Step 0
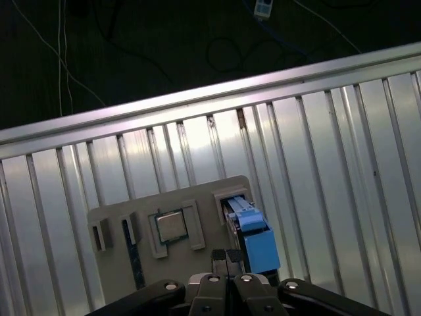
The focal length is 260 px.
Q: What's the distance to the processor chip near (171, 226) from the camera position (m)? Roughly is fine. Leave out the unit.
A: 0.32
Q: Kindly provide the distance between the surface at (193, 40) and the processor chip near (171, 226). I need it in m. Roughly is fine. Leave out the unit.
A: 1.07
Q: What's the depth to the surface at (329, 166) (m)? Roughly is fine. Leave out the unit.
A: 0.34
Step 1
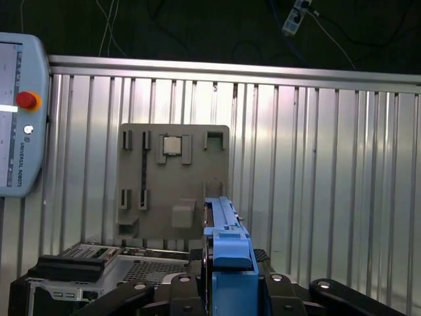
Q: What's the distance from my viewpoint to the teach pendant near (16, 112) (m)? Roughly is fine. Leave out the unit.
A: 0.47
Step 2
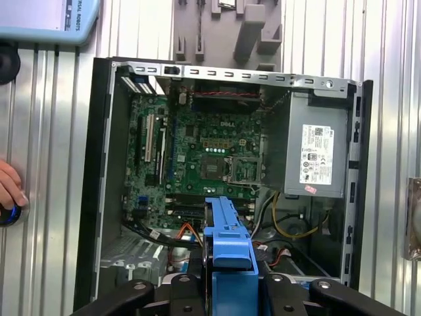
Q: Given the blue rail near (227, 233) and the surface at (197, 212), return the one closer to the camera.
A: blue rail near (227, 233)
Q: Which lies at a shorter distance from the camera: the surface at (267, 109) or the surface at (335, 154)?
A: surface at (335, 154)
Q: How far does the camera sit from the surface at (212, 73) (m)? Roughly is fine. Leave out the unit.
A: 0.33
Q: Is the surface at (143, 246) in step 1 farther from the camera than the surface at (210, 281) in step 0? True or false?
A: True.
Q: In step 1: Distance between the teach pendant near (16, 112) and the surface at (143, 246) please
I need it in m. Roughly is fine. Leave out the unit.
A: 0.34
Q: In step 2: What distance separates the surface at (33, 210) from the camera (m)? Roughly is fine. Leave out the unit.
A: 0.50
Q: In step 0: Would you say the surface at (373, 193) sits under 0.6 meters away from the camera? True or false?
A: True.
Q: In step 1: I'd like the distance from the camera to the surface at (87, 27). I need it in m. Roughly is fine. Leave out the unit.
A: 1.35
